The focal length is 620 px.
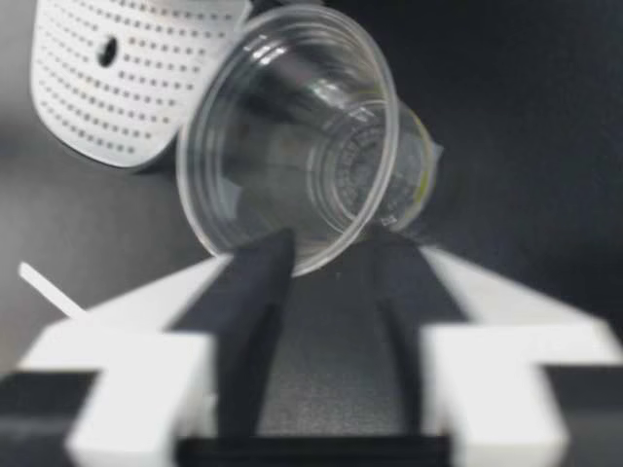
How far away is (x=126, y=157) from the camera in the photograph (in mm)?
319

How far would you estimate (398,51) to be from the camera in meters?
0.266

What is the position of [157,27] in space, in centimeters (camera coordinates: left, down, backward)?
(7.6, -10.9, -31.3)

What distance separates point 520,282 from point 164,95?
0.189m

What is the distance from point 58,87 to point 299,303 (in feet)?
0.644

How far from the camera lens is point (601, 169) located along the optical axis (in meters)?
0.214

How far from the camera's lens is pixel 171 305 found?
0.079 m

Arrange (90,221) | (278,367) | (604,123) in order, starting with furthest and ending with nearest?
(90,221) → (278,367) → (604,123)

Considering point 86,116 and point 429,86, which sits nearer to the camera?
point 429,86

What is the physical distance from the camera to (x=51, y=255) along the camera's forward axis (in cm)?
40.2

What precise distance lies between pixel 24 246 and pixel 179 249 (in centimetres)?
15.3

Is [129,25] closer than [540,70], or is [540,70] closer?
[540,70]

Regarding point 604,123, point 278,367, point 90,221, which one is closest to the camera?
point 604,123

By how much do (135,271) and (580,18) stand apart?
254 millimetres

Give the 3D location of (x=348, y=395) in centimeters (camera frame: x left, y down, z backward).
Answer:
(-1.7, 6.5, -26.3)

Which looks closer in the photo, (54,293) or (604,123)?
(604,123)

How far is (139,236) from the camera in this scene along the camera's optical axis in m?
0.353

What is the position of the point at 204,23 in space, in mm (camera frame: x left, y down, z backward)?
(49, -103, -293)

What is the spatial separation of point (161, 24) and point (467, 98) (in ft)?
0.527

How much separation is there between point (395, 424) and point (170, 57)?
0.661 feet

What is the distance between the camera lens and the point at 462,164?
0.244 m

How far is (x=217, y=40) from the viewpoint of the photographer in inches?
11.29

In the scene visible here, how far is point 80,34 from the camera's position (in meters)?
0.349
